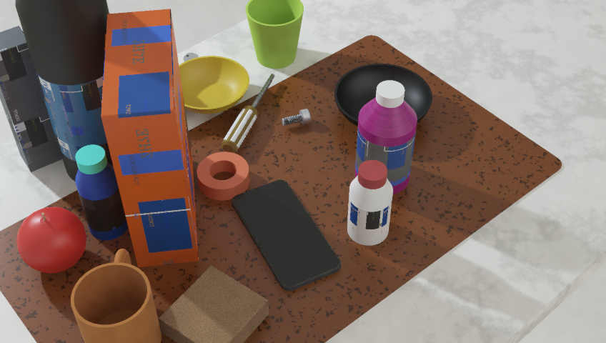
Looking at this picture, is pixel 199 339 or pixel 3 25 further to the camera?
pixel 3 25

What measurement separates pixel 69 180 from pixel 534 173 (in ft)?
1.810

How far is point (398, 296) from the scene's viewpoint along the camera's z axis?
0.846 metres

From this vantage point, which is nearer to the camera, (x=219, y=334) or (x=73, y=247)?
(x=219, y=334)

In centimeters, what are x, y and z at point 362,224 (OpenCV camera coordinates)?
(6.4, 5.6, 86.7)

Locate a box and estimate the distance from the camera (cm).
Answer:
[149, 136], 73.7 cm

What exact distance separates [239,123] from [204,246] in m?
0.180

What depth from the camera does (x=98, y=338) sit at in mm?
741

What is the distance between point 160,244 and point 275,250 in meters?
0.123

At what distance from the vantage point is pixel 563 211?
927 millimetres

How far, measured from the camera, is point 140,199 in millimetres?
795

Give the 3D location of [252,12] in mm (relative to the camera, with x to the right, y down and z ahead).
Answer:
(-67, -212, 1086)

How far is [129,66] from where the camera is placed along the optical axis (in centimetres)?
76.0

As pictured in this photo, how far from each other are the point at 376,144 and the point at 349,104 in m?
0.164

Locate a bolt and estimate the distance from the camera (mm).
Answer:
[299, 118], 1015 mm

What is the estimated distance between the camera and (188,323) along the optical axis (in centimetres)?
79.2

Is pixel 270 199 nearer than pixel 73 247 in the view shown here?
No

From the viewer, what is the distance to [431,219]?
36.11 inches

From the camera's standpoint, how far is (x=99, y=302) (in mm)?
803
